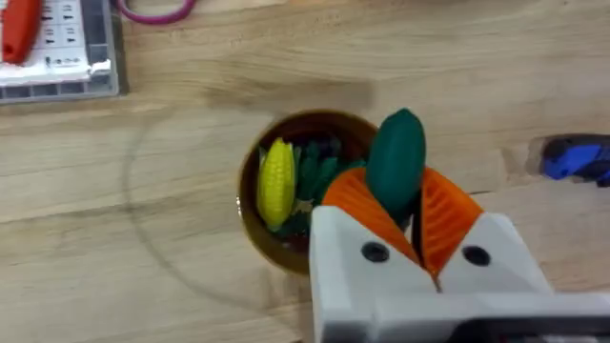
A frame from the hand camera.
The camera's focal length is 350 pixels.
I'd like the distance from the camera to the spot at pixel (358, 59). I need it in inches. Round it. It's roughly 15 inches from the lens.
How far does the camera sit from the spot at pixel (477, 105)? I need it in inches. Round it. The camera is 16 inches from the spot at pixel (477, 105).
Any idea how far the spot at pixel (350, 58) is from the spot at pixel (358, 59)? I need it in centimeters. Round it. Around 1 centimeter, point to point.
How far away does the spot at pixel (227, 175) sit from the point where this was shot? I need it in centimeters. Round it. 37 centimeters.
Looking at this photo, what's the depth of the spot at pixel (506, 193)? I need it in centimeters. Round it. It's roughly 40 centimeters from the lens.
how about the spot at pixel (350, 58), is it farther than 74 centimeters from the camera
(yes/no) no
